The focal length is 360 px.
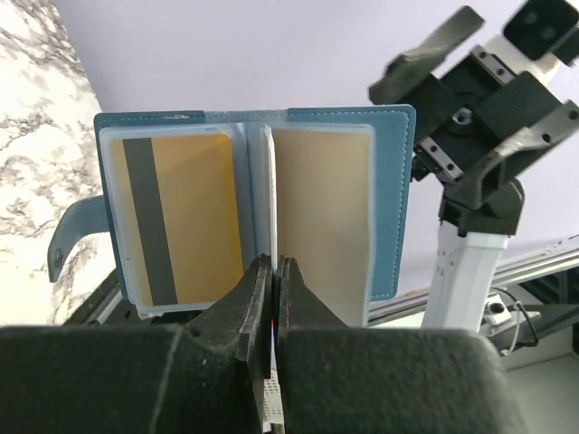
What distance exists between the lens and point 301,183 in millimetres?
142

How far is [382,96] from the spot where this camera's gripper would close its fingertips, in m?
0.171

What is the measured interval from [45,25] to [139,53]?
0.442ft

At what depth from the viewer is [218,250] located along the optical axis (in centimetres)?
15.4

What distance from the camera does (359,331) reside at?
3.4 cm

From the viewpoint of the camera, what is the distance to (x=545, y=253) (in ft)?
2.477

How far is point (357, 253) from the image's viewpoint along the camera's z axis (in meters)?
0.151

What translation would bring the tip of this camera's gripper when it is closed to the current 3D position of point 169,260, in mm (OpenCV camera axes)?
(-47, -2, 5)

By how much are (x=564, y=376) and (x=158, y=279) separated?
279.1 centimetres

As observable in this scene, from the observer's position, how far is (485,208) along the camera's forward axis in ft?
1.164

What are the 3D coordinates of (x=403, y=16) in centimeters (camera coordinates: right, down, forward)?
(18.7, -34.4, 58.9)

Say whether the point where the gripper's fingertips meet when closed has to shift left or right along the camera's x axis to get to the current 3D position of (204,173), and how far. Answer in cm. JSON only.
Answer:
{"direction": "left", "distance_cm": 2.9}

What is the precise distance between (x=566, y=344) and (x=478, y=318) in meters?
2.521

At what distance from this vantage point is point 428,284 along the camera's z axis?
779mm

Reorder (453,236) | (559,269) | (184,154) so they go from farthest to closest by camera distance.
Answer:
(559,269) → (453,236) → (184,154)

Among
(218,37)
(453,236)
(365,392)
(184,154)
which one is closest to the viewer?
(365,392)

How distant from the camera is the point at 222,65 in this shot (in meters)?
0.611

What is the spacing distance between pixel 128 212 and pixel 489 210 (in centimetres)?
33.6

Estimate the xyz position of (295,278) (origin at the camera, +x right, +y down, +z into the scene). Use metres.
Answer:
(0.001, 0.019, 0.117)

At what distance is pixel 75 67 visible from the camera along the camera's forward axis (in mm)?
542

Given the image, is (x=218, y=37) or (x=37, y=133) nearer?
(x=37, y=133)

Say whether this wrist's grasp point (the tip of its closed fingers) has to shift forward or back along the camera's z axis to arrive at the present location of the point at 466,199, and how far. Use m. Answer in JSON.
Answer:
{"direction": "forward", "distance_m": 0.110}

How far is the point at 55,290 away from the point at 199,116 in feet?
1.076

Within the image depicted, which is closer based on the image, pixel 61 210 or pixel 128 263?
pixel 128 263

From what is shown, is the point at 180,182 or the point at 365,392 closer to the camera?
the point at 365,392

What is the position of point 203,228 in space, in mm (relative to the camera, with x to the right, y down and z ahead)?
(-38, 3, 150)

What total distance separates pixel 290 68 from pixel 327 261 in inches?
21.60
